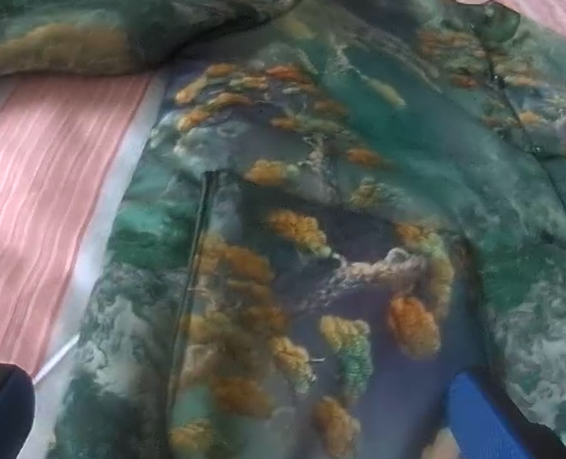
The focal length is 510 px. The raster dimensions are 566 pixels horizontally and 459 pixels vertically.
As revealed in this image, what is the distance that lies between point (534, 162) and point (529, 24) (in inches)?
12.26

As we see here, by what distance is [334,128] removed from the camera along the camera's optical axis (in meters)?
0.29

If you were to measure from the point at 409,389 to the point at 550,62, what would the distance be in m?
0.46

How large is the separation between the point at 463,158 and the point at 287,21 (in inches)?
6.23

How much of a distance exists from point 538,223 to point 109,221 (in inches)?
9.75

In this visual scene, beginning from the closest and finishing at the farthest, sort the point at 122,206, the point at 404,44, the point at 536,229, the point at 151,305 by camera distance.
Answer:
the point at 151,305, the point at 122,206, the point at 536,229, the point at 404,44

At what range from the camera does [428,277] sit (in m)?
0.23

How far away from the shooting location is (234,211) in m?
0.22

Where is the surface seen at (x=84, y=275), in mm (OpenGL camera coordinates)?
(-90, -21, -219)

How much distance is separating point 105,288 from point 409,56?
0.996ft

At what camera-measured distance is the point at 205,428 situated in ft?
0.54

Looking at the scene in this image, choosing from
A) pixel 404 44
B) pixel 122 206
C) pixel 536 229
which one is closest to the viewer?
pixel 122 206

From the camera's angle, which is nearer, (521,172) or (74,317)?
(74,317)

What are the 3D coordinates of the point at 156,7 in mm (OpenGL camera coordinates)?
(-80, 144, -298)

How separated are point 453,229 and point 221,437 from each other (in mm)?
162

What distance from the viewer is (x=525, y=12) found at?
0.69 meters

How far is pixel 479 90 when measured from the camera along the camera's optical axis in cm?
39.0

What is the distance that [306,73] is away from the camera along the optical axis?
31.5 centimetres

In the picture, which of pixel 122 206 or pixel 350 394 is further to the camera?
pixel 122 206

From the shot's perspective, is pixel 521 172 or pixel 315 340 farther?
pixel 521 172

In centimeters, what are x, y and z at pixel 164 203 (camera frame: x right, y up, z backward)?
(-5.3, 1.2, -22.1)

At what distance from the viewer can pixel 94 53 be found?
11.22 inches

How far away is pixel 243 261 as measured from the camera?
21.0 cm
